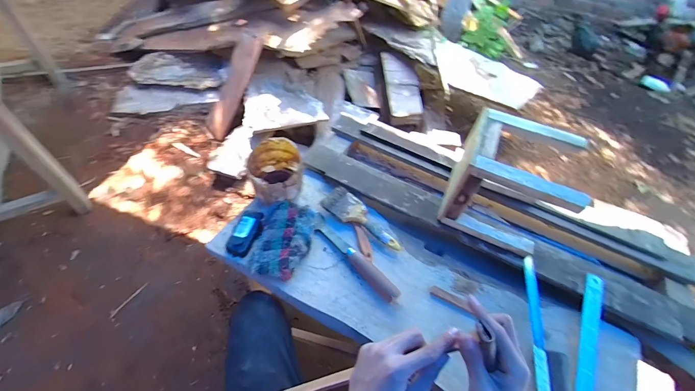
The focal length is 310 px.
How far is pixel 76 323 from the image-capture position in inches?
45.47

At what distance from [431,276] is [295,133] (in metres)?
1.387

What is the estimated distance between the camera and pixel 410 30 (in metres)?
2.026

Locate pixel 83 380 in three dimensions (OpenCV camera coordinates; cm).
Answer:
(-89.0, 62.2, 104.9)

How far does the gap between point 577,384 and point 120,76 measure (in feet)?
8.383

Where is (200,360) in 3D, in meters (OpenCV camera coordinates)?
(-0.519, 0.582, 1.099)

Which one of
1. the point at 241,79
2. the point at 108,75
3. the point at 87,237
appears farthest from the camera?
the point at 108,75

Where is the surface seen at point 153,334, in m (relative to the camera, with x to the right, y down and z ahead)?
(-0.715, 0.512, 1.146)

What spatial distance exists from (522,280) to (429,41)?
1.738m

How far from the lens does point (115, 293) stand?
1.226 meters

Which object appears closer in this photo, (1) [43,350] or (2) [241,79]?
(1) [43,350]

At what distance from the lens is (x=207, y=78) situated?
1826mm

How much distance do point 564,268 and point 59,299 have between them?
1.686 meters

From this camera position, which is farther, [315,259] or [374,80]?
[374,80]

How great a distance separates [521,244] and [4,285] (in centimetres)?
182.9

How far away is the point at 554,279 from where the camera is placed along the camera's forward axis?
0.629 meters

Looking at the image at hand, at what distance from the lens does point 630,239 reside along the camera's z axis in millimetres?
698

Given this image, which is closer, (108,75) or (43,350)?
(43,350)

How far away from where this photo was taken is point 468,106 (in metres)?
1.939

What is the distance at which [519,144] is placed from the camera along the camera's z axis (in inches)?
71.15

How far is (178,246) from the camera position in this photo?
1.362 m

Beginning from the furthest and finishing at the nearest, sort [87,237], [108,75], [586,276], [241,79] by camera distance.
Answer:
[108,75]
[241,79]
[87,237]
[586,276]

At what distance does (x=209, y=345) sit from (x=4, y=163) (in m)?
1.196
